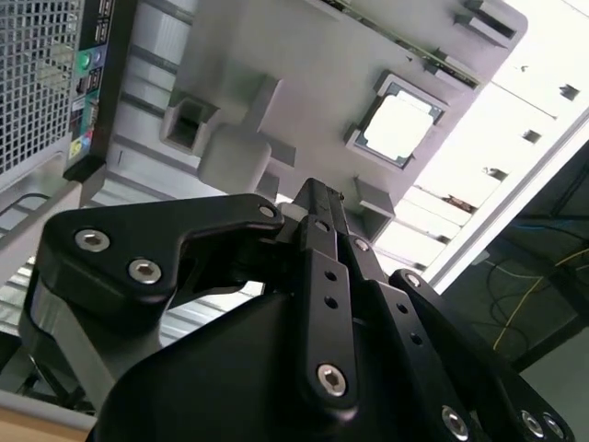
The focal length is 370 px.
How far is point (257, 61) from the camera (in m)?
0.277
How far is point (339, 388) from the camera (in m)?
0.064
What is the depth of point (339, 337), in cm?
7.5
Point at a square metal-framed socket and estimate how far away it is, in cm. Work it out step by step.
Position in the image: (398, 123)
Edges: (374, 160), (417, 88)
Span in the image = √((417 − 374)² + (160 − 88)²) = 84 px
Real span ≈ 6.3 cm
Depth = focal length × real span / span in the image = 370 × 6.3 / 84 = 27.8 cm
